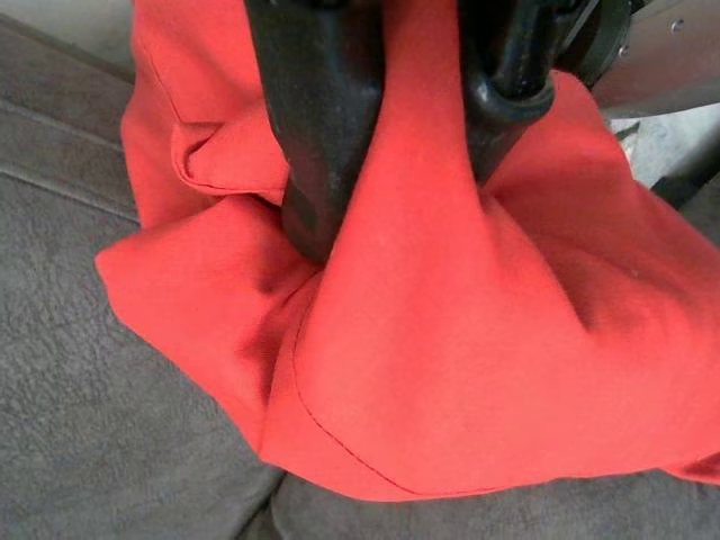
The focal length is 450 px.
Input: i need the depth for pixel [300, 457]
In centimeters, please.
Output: 7.9 cm
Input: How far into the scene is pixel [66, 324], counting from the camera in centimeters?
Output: 17.2 cm
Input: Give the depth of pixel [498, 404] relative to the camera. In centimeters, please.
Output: 7.2 cm
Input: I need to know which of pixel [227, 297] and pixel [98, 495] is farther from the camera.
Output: pixel [98, 495]
